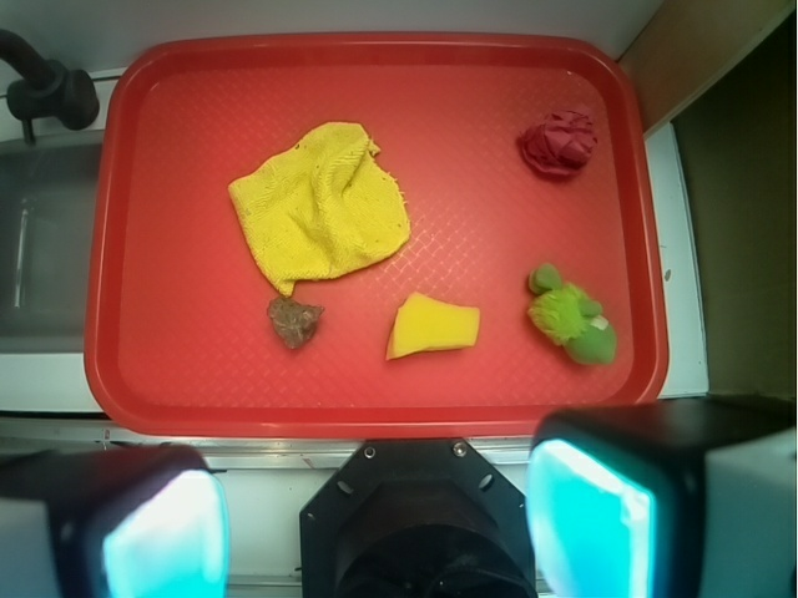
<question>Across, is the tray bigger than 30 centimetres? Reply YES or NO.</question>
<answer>YES</answer>
